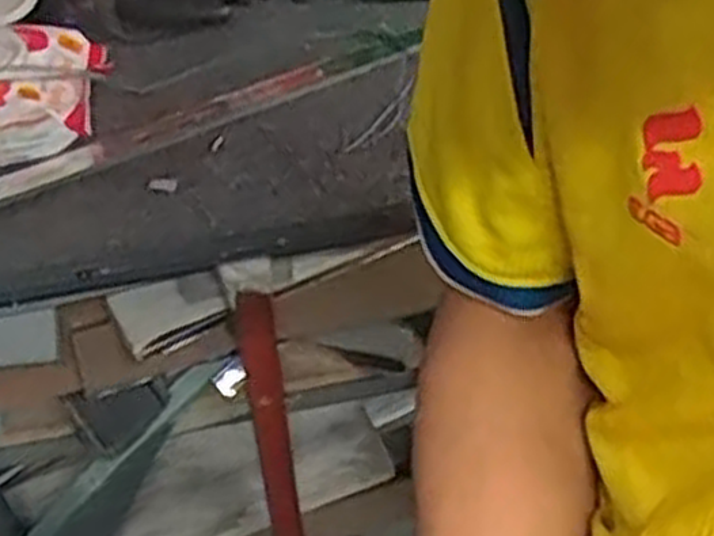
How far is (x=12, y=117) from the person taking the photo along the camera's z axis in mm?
625

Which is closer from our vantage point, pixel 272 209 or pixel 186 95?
pixel 272 209

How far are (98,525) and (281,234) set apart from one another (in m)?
0.34

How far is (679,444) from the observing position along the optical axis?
14.06 inches

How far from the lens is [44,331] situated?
0.74m

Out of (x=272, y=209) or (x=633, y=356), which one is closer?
(x=633, y=356)

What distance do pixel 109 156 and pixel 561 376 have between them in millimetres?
350

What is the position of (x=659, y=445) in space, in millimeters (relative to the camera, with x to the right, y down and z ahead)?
(106, 62, 371)

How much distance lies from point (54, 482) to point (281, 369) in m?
0.30

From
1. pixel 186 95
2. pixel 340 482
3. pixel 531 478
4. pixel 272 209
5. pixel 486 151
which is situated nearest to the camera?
pixel 486 151

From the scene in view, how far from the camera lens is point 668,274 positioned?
0.31m

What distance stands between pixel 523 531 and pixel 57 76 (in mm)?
416

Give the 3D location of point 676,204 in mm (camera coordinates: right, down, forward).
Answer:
(88, -18, 292)

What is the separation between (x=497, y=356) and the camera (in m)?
0.42

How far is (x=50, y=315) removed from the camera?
2.431ft

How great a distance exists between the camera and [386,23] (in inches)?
29.30

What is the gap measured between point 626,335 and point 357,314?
1.456 feet

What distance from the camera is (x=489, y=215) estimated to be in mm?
384

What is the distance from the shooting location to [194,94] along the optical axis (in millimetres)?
699

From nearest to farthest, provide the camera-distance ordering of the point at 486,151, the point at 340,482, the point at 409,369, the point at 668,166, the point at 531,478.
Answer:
the point at 668,166
the point at 486,151
the point at 531,478
the point at 409,369
the point at 340,482

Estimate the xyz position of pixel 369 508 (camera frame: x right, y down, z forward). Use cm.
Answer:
(1.2, 23.4, 101.4)

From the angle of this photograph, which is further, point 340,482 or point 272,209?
point 340,482

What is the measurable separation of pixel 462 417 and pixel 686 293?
12.9cm
